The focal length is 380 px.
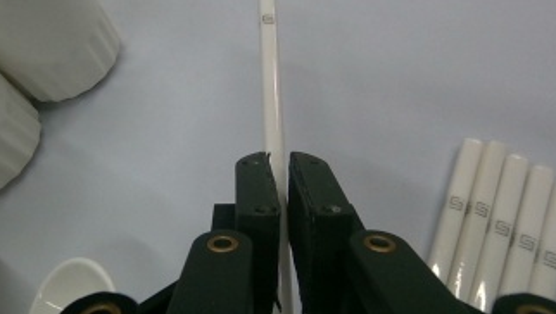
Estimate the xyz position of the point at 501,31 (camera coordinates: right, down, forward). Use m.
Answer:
(0.103, -0.058, 0.183)

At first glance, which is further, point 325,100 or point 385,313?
point 325,100

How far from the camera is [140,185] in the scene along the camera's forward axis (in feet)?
0.552

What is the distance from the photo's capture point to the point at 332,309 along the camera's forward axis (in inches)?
3.11

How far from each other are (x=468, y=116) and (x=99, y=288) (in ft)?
0.528

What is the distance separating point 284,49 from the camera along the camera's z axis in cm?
19.5

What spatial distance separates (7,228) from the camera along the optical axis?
0.543 ft

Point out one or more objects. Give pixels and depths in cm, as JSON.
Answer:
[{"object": "single white chopstick", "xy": [270, 68], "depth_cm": 12.6}]

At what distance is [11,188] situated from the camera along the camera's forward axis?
0.175 metres

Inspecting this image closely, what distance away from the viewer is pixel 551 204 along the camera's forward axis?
140 millimetres

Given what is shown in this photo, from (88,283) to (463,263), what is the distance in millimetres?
131

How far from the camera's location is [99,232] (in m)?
0.160

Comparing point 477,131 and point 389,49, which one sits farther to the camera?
point 389,49

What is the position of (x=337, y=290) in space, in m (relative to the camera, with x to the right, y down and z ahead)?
(0.012, 0.028, 0.078)

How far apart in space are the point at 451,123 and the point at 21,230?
0.198m

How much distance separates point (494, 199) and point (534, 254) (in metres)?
0.022

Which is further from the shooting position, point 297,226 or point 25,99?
point 25,99

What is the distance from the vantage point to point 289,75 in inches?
7.37
